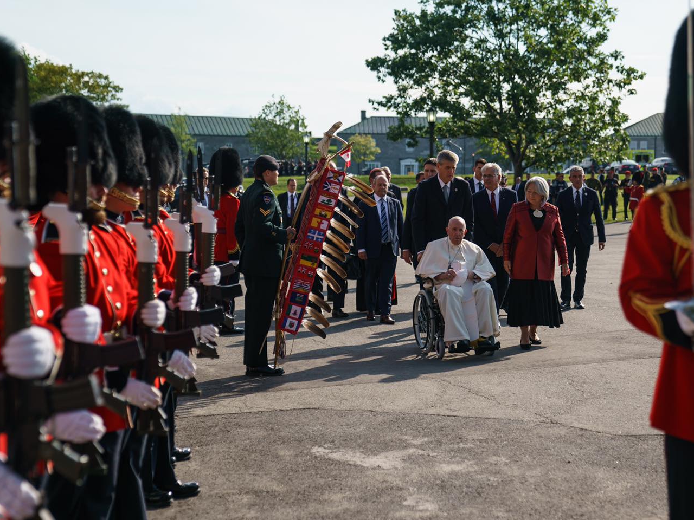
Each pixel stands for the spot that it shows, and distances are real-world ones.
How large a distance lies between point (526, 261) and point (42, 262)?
709cm

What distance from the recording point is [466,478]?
5256mm

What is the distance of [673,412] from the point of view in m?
3.07

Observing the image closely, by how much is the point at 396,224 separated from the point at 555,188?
22785 mm

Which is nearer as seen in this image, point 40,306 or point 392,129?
point 40,306

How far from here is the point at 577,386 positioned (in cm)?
751

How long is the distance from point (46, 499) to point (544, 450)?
11.1 ft

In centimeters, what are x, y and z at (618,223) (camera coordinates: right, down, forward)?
(910, -121, 3094)

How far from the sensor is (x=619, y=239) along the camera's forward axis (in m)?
24.8

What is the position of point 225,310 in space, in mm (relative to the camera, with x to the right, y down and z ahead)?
(-1400, 583, 10711)

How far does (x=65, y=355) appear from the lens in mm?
3123

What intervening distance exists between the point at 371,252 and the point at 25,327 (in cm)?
921

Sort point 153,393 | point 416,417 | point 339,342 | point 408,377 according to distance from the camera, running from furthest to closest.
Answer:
point 339,342
point 408,377
point 416,417
point 153,393

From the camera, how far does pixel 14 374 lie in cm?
247

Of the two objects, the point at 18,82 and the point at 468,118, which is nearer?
the point at 18,82

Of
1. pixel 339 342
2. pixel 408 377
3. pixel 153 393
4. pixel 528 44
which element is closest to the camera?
pixel 153 393

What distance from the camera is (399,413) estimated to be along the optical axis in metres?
6.74

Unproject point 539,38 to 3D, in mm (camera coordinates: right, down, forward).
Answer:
(7866, -9060, 37787)

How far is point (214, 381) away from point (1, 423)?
18.2ft

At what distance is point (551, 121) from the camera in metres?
37.8

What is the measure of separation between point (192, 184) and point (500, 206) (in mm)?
6694

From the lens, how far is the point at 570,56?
121 feet

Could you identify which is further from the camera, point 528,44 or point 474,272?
point 528,44
